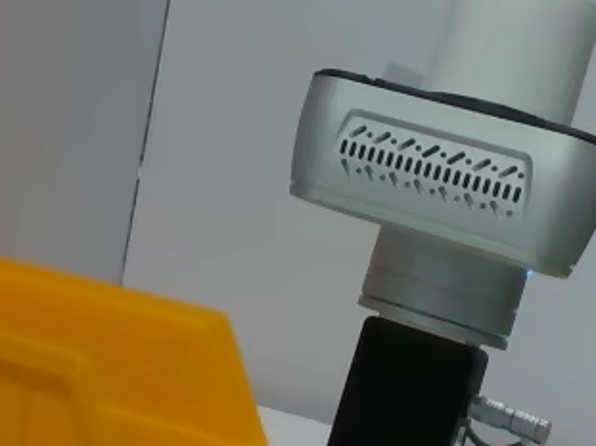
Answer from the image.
Depth order question: does point (117,272) come after point (12,328) going away from the camera? Yes.
Given point (123,142) and point (416,422), return the one farther from the camera. Point (123,142) is deeper.
what depth is point (573,322) at Around 33.0in.
